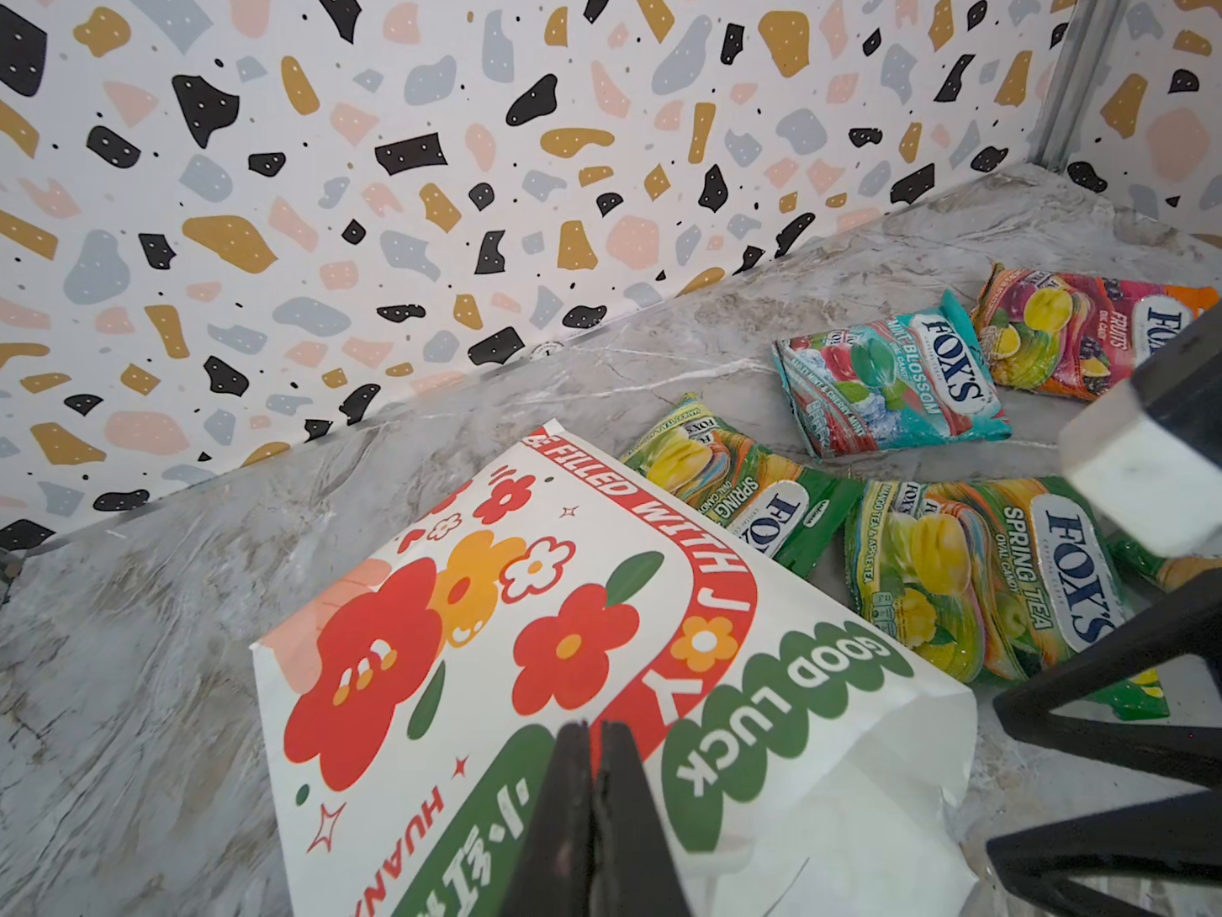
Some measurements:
**Question:** which one closer to camera, the floral paper bag or the teal packet? Reply in plain English.
**Answer:** That's the floral paper bag.

**Question:** In the real world, how wide is the teal packet? Measure in centimeters. Reply in plain English.
**Answer:** roughly 14.6 cm

